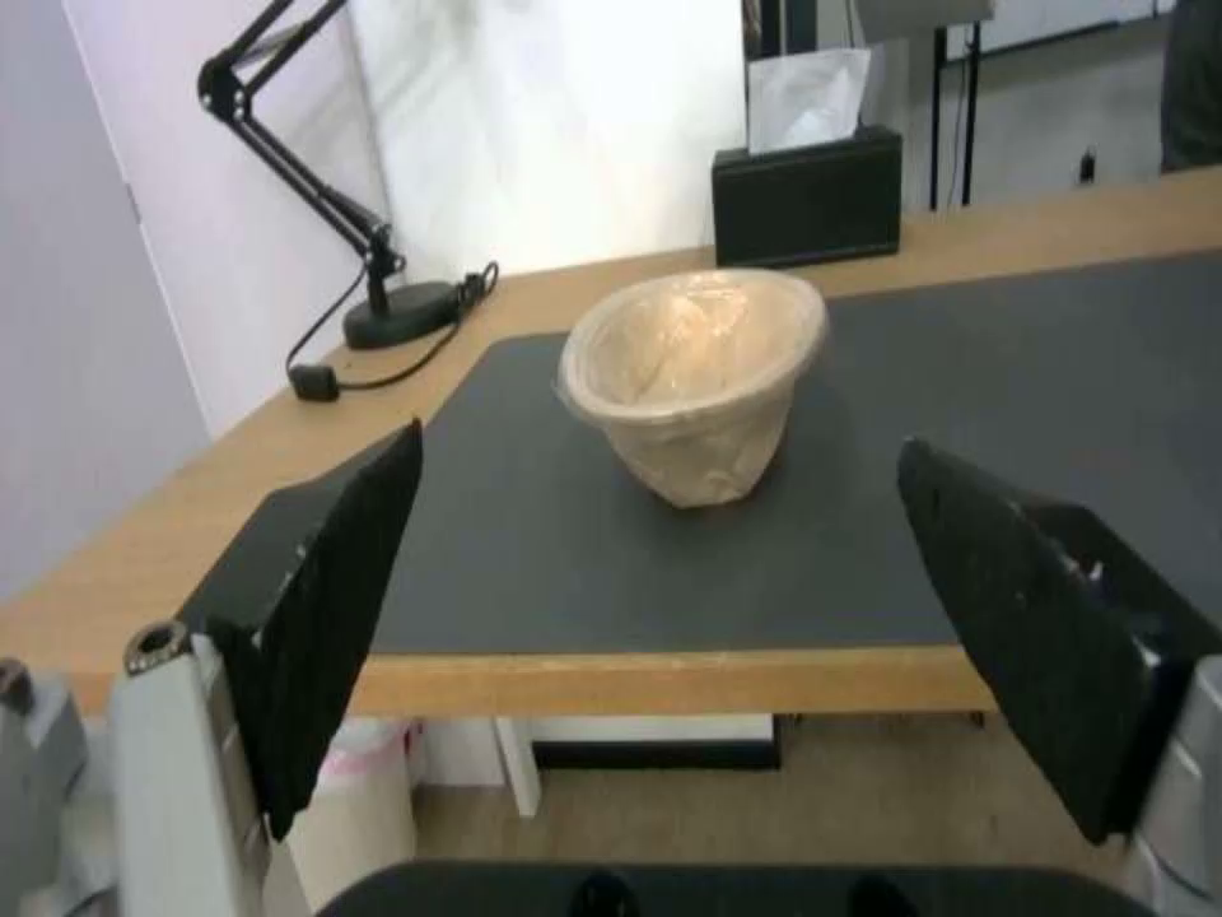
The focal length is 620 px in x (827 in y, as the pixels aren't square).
How long does the black tissue box at x=803, y=205 measure from end to end?
Options: 19.5 centimetres | 13.8 centimetres | 27.5 centimetres
19.5 centimetres
Find the depth of the black tissue box at x=803, y=205.
Options: 67.1 centimetres | 113.9 centimetres | 39.5 centimetres
67.1 centimetres
